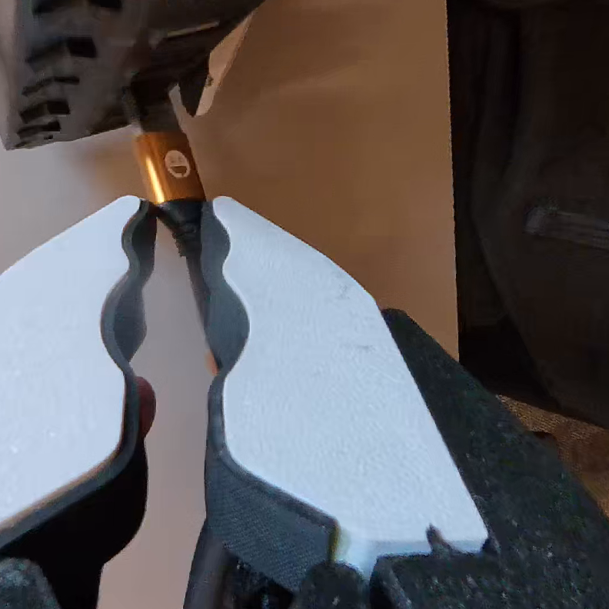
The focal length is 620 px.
* **depth reading for point (x=387, y=133):** 283 mm
* **farther from camera (point (x=397, y=277) vs point (x=579, y=47)):** point (x=397, y=277)
* **camera-to-point (x=587, y=354) distance:** 305 mm
* **point (x=389, y=193) depth:** 293 mm
* **point (x=223, y=229) camera depth:** 113 mm
